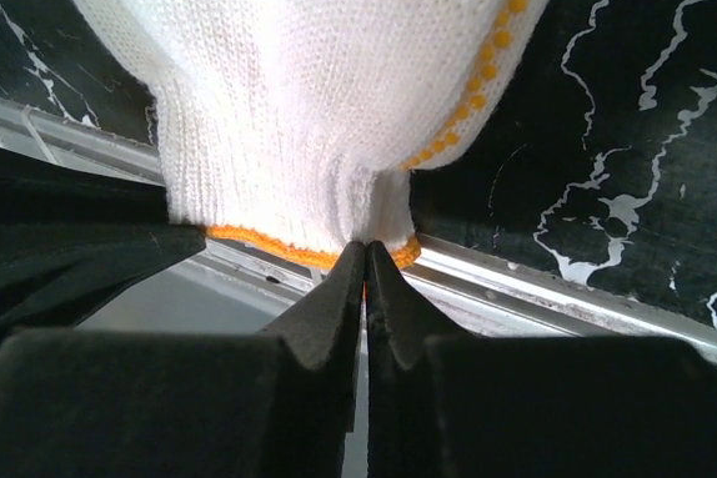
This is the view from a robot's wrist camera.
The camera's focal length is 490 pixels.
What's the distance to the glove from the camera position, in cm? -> 10.3
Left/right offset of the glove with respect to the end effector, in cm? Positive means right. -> -0.9
